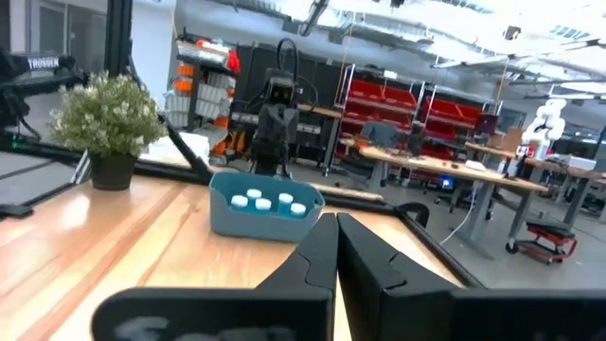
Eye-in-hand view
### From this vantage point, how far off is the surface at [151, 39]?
~4.32 m

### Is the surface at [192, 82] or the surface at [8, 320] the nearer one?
the surface at [8, 320]

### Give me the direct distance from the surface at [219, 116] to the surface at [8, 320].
~2.71 m

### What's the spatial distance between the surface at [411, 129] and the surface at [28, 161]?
~4.53 m

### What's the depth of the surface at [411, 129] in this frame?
~4.57 m

